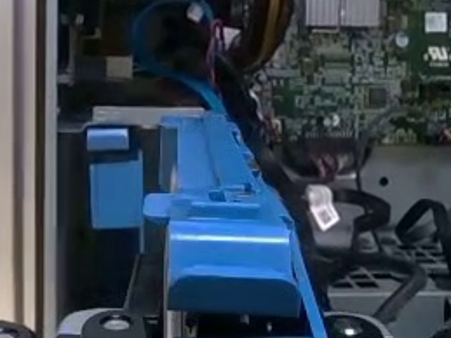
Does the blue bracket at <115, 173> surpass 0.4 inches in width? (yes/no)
yes

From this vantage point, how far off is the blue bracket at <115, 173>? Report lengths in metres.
0.270 metres

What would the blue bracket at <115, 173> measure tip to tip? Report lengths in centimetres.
4.0 centimetres

